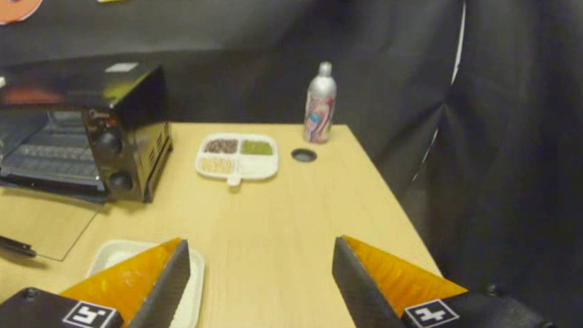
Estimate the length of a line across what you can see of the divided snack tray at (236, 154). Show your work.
Real size ~ 16.0 cm
Opposite edges: (195, 159), (277, 159)
Size in pixels = 277 - 195 = 82 px
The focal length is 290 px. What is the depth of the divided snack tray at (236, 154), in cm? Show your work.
Depth = focal length * real size / size in pixels = 290 * 16.0 / 82 = 56.6 cm
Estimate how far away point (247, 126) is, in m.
0.74
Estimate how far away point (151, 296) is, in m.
0.09
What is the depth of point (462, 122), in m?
0.73
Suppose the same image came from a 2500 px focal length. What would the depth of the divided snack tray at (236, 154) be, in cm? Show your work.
Depth = focal length * real size / size in pixels = 2500 * 16.0 / 82 = 487.8 cm
